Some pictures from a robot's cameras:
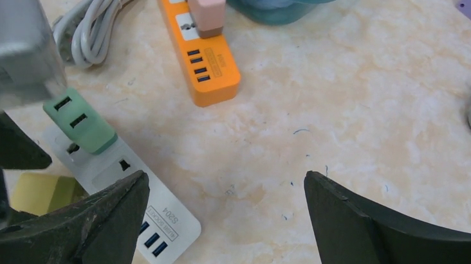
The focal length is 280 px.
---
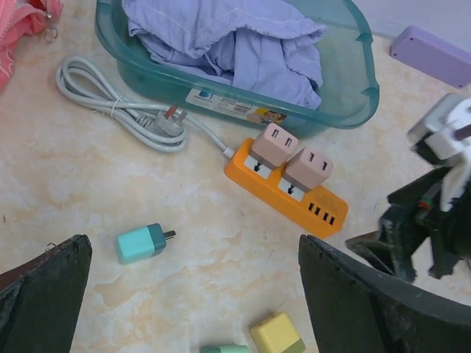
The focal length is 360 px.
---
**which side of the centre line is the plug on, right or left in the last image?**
left

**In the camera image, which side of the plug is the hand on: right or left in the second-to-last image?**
right

